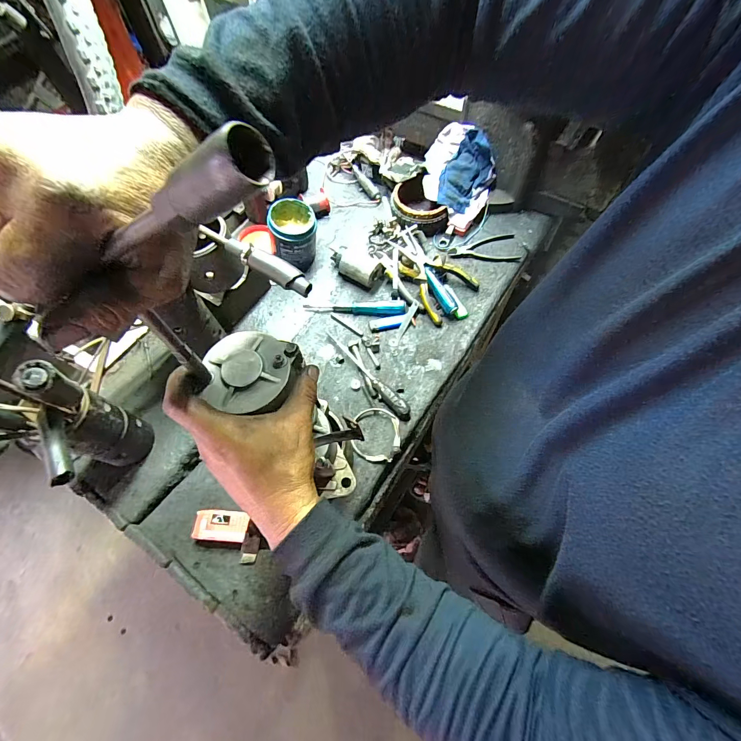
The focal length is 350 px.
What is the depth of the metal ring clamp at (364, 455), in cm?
59.7
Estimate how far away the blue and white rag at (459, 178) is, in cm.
76.9
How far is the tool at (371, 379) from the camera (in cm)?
64.0
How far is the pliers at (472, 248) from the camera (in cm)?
77.2
